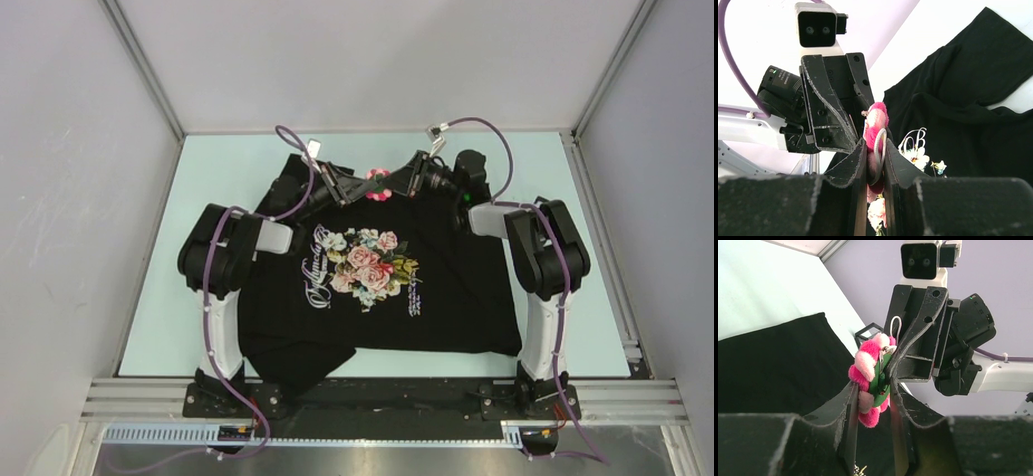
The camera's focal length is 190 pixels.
lateral move to align with the brooch seen at <867, 363> ... left by 0.005m
the brooch seen at <867, 363> range from camera ... 0.126m
